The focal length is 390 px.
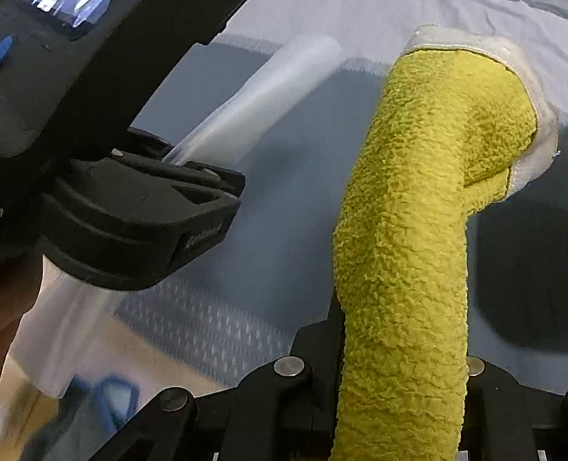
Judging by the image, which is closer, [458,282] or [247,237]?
[458,282]

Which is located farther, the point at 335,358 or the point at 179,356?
the point at 179,356

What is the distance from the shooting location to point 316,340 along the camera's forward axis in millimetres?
95

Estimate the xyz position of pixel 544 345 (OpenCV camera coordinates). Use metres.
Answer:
(0.132, 0.065, 0.164)

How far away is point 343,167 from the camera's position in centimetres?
25.2

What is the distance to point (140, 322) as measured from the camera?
0.205 meters

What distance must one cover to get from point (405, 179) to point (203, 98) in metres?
0.273

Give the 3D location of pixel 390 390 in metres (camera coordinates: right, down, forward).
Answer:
(0.019, 0.031, 0.069)

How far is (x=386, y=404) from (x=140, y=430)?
0.174ft

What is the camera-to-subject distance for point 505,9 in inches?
15.83

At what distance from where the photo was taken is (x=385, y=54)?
334 millimetres

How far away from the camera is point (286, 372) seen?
86 mm

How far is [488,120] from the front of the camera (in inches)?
3.99

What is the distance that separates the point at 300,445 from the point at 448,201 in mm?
66

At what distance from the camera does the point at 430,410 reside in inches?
2.60

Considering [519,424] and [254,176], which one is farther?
[254,176]

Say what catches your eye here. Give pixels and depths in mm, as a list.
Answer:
- yellow towel (421, 217): 81 mm

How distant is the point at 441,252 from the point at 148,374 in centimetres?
16.9
